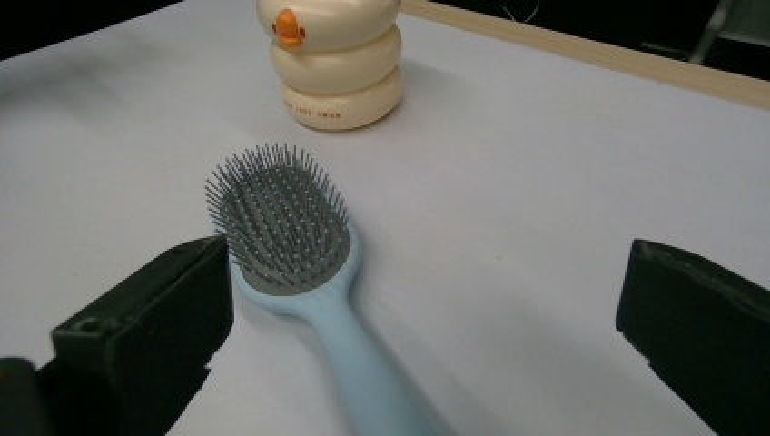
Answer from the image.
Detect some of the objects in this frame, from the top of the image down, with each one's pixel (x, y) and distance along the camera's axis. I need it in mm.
cream duck figurine: [336, 62]; 273 mm
light blue hairbrush: [296, 249]; 207 mm

